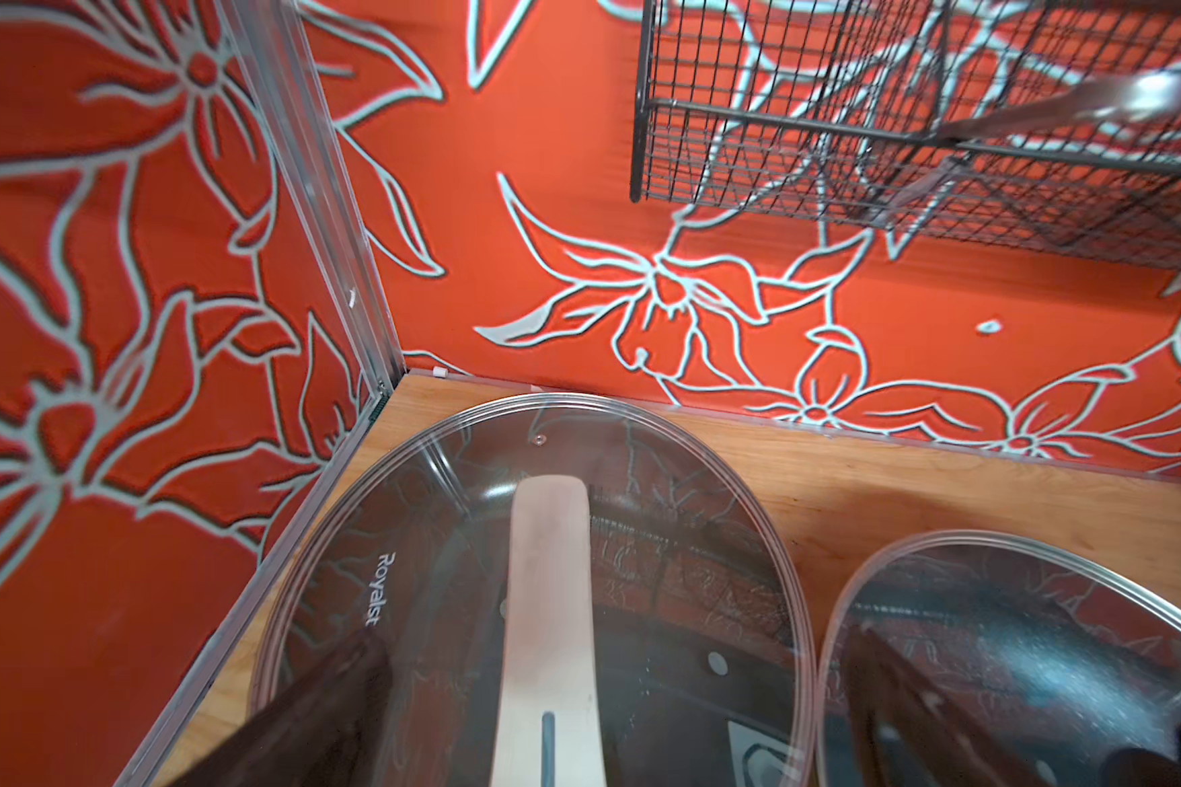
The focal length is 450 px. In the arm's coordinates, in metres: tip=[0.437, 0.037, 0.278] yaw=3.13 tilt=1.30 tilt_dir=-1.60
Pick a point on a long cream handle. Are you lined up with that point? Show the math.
Long cream handle: pixel (547, 769)
Where the gripper would land if it went straight down: (591, 769)
Offset right in the image ≈ -0.017 m
Offset up in the image ≈ 0.001 m
Image right, in the arm's axes = (cos(yaw), sin(yaw)) = (cos(3.13), sin(3.13)) = (-1.000, 0.012)
Image up, in the arm's axes = (-sin(yaw), cos(yaw)) = (-0.012, -1.000)
Move = offset right * image right + offset up * image up = -0.017 * (-1.000, 0.012) + 0.001 * (-0.012, -1.000) = (0.017, -0.001) m
Goal = tip + move = (0.437, 0.037) + (0.017, -0.001) = (0.454, 0.036) m
Distance to move = sqrt(0.017^2 + (-0.001)^2) = 0.017 m
Lined up (within 0.02 m)? 0.017 < 0.02, so yes
